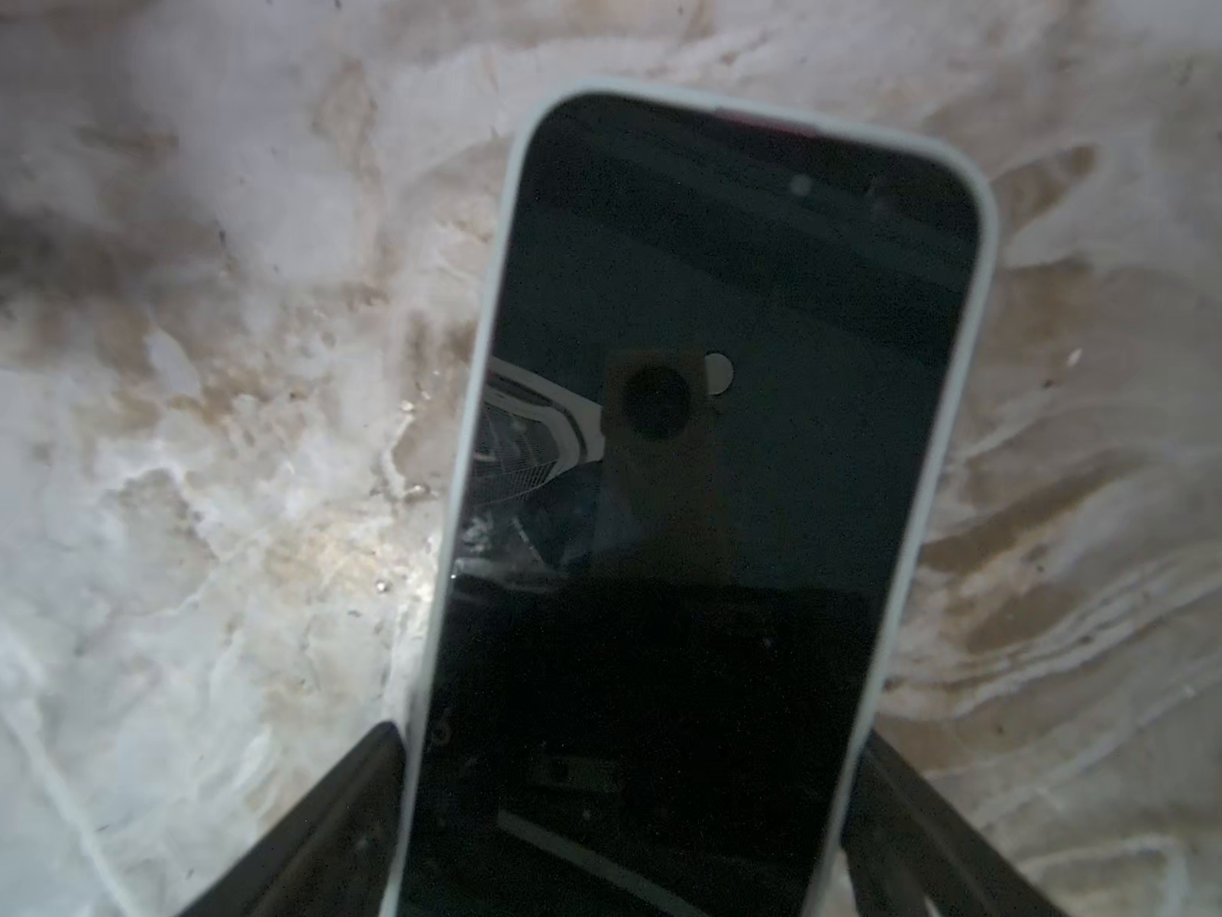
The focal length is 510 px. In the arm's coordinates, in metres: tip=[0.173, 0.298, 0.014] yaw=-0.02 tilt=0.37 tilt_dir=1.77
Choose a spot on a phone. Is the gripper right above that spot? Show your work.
Phone: at (690, 475)
Where the gripper would land: (616, 745)
Error right in the image ≈ 0.013 m
Error up in the image ≈ 0.047 m
Image right, in the arm's axes = (cos(yaw), sin(yaw)) = (cos(-0.02), sin(-0.02)) = (1.000, -0.020)
Image up, in the arm's axes = (-sin(yaw), cos(yaw)) = (0.020, 1.000)
Move = error right × image right + error up × image up = 0.013 × (1.000, -0.020) + 0.047 × (0.020, 1.000) = (0.014, 0.047) m
Target = tip + move = (0.173, 0.298) + (0.014, 0.047) = (0.187, 0.345) m
Length of the move = √(0.014² + 0.047²) = 0.049 m
Lined up (within 0.02 m)? 0.049 ≥ 0.02, so no
